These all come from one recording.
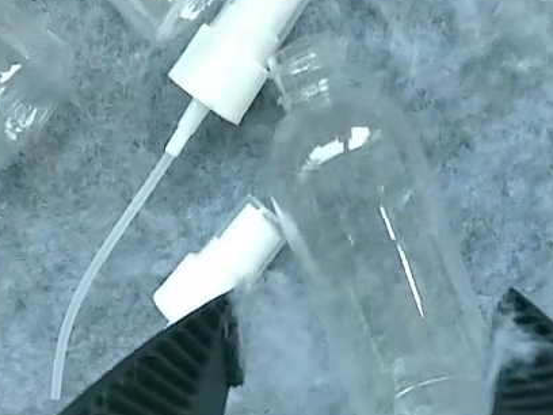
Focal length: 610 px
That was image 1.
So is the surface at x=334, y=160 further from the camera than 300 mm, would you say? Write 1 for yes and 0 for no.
0
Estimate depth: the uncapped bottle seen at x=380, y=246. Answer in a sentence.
The scene depth at the uncapped bottle seen at x=380, y=246 is 179 mm.
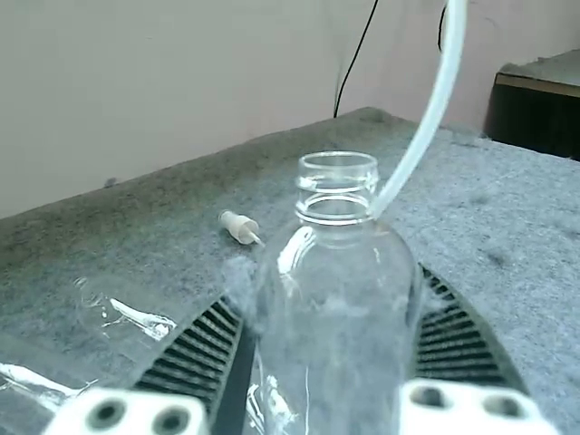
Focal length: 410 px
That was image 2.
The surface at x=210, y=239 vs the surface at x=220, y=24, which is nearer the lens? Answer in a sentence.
Between the surface at x=210, y=239 and the surface at x=220, y=24, the one closer to the camera is the surface at x=210, y=239.
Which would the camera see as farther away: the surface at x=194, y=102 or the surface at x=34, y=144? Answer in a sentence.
Out of the surface at x=194, y=102 and the surface at x=34, y=144, the one further from the camera is the surface at x=194, y=102.
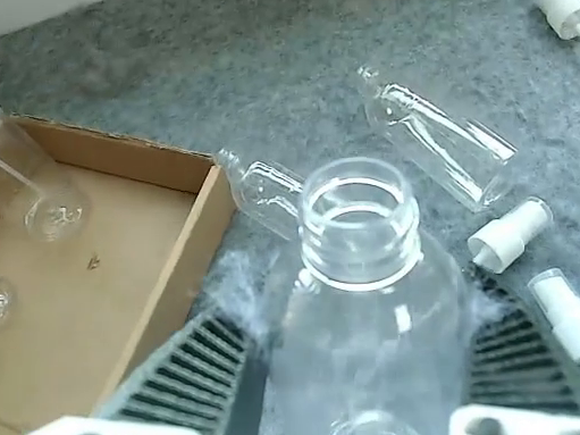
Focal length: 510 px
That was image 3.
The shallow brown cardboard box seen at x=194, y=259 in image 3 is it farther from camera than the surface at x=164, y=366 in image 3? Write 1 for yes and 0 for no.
1
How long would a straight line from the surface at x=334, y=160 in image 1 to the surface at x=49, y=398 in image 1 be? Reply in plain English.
Straight-line distance, the surface at x=334, y=160 in image 1 to the surface at x=49, y=398 in image 1: 120 mm.
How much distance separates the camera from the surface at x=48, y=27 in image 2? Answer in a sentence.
The surface at x=48, y=27 in image 2 has a depth from the camera of 428 mm.
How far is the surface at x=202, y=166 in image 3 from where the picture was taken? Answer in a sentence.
The camera is separated from the surface at x=202, y=166 in image 3 by 279 mm.
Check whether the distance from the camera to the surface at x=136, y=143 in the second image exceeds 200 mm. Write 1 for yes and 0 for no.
1
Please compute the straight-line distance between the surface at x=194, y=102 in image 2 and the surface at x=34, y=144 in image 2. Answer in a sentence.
The vector from the surface at x=194, y=102 in image 2 to the surface at x=34, y=144 in image 2 has a length of 207 mm.
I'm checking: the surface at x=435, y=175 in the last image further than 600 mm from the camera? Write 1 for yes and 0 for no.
0
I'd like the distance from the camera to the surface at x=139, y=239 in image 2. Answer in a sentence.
Relative to the camera, the surface at x=139, y=239 in image 2 sits at a depth of 428 mm.
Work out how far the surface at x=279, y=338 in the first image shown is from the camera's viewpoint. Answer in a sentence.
The range from the camera to the surface at x=279, y=338 in the first image shown is 192 mm.
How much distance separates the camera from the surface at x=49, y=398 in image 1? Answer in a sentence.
The range from the camera to the surface at x=49, y=398 in image 1 is 197 mm.
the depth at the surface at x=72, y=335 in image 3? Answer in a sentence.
From the lens, the surface at x=72, y=335 in image 3 is about 282 mm away.
